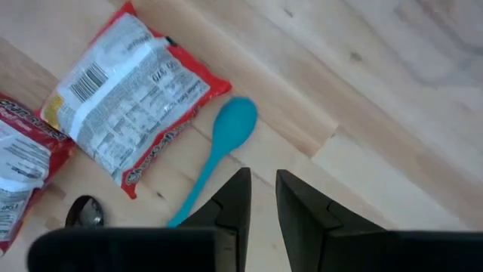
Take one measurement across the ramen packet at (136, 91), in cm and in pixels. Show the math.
True size ≈ 11.8 cm
Edge pixels: (84, 151), (177, 46)
Apparent size = sqrt((177 - 84)^2 + (151 - 46)^2) = 140 px
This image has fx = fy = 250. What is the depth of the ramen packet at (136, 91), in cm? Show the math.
Distance = focal length * true size / apparent size = 250 * 11.8 / 140 = 21.1 cm
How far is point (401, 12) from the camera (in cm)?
22.5
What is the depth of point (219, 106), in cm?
23.5
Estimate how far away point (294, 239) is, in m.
0.080
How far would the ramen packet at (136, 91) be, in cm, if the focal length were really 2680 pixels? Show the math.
Distance = focal length * true size / apparent size = 2680 * 11.8 / 140 = 225.9 cm
